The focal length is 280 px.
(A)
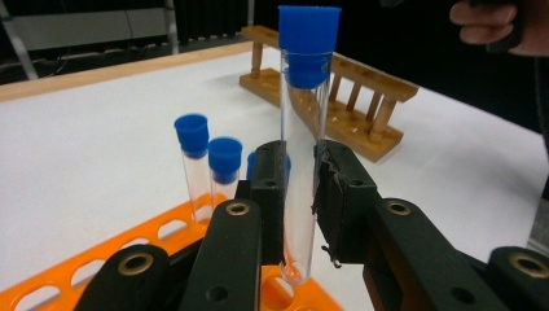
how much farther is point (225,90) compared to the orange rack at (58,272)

28.3 centimetres

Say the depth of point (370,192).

7.5 centimetres

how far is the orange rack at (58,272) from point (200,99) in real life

28.9 centimetres

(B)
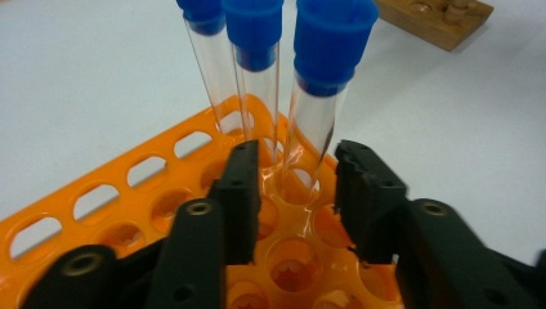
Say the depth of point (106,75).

22.6 centimetres

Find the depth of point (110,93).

21.5 centimetres

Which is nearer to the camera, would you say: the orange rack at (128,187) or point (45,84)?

the orange rack at (128,187)

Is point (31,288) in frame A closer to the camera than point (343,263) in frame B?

nope

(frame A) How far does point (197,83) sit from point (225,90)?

4.6 centimetres

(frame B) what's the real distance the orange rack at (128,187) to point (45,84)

17.6 centimetres

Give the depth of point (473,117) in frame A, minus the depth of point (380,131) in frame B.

24.9 centimetres

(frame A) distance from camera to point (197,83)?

42.8 centimetres

